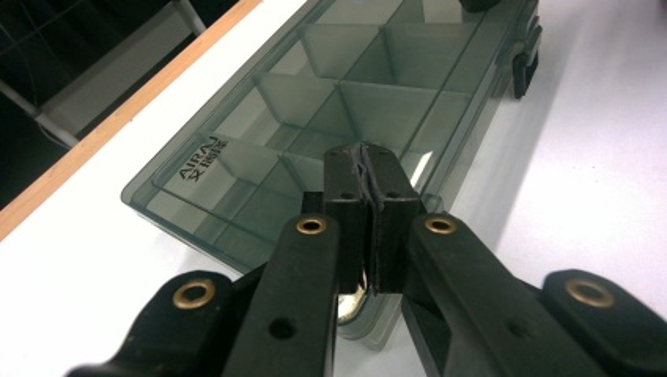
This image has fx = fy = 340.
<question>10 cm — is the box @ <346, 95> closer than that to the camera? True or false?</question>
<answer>False.</answer>
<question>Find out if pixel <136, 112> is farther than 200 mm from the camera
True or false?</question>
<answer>True.</answer>
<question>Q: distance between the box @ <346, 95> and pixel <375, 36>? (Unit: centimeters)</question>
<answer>About 4 cm.</answer>
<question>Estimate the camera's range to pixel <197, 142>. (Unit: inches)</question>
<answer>About 7 in.</answer>
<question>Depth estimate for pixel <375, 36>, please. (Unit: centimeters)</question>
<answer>About 19 cm.</answer>
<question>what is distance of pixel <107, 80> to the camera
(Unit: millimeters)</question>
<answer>About 1405 mm.</answer>
